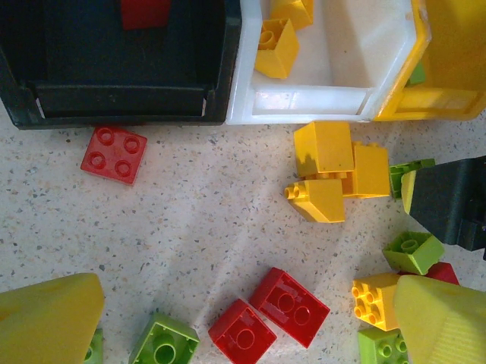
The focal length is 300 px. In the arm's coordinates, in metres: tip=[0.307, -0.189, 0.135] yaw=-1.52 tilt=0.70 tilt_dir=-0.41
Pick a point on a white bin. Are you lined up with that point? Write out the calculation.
White bin: at (311, 98)
Going straight down, the gripper lands at: (186, 252)
Offset right in the picture ≈ 0.075 m
Offset up in the picture ≈ 0.106 m
Picture right, in the arm's axes = (cos(yaw), sin(yaw)) = (cos(-1.52), sin(-1.52)) = (0.051, -0.999)
Picture up, in the arm's axes = (-sin(yaw), cos(yaw)) = (0.999, 0.051)
Move = offset right * picture right + offset up * picture up = 0.075 * (0.051, -0.999) + 0.106 * (0.999, 0.051) = (0.110, -0.070) m
New position = tip + move = (0.307, -0.189) + (0.110, -0.070) = (0.417, -0.259) m
Length of the move = sqrt(0.110^2 + (-0.070)^2) = 0.130 m
Lined up (within 0.02 m)? 0.130 >= 0.02, so no
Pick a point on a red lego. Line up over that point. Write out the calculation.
Red lego: at (144, 12)
Going straight down, the gripper lands at: (186, 252)
Offset right in the picture ≈ -0.037 m
Offset up in the picture ≈ 0.159 m
Picture right, in the arm's axes = (cos(yaw), sin(yaw)) = (cos(-1.52), sin(-1.52)) = (0.051, -0.999)
Picture up, in the arm's axes = (-sin(yaw), cos(yaw)) = (0.999, 0.051)
Move = offset right * picture right + offset up * picture up = -0.037 * (0.051, -0.999) + 0.159 * (0.999, 0.051) = (0.157, 0.045) m
New position = tip + move = (0.307, -0.189) + (0.157, 0.045) = (0.464, -0.144) m
Length of the move = sqrt(0.157^2 + 0.045^2) = 0.163 m
Lined up before the move (within 0.02 m)? 0.163 >= 0.02, so no
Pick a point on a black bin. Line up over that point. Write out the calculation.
Black bin: at (121, 98)
Going straight down, the gripper lands at: (186, 252)
Offset right in the picture ≈ -0.046 m
Offset up in the picture ≈ 0.090 m
Picture right, in the arm's axes = (cos(yaw), sin(yaw)) = (cos(-1.52), sin(-1.52)) = (0.051, -0.999)
Picture up, in the arm's axes = (-sin(yaw), cos(yaw)) = (0.999, 0.051)
Move = offset right * picture right + offset up * picture up = -0.046 * (0.051, -0.999) + 0.090 * (0.999, 0.051) = (0.088, 0.051) m
New position = tip + move = (0.307, -0.189) + (0.088, 0.051) = (0.395, -0.138) m
Length of the move = sqrt(0.088^2 + 0.051^2) = 0.102 m
Lined up before the move (within 0.02 m)? 0.102 >= 0.02, so no
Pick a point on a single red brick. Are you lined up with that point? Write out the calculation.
Single red brick: at (114, 154)
Going straight down, the gripper lands at: (186, 252)
Offset right in the picture ≈ -0.050 m
Offset up in the picture ≈ 0.063 m
Picture right, in the arm's axes = (cos(yaw), sin(yaw)) = (cos(-1.52), sin(-1.52)) = (0.051, -0.999)
Picture up, in the arm's axes = (-sin(yaw), cos(yaw)) = (0.999, 0.051)
Move = offset right * picture right + offset up * picture up = -0.050 * (0.051, -0.999) + 0.063 * (0.999, 0.051) = (0.060, 0.053) m
New position = tip + move = (0.307, -0.189) + (0.060, 0.053) = (0.367, -0.136) m
Length of the move = sqrt(0.060^2 + 0.053^2) = 0.080 m
Lined up (within 0.02 m)? 0.080 >= 0.02, so no
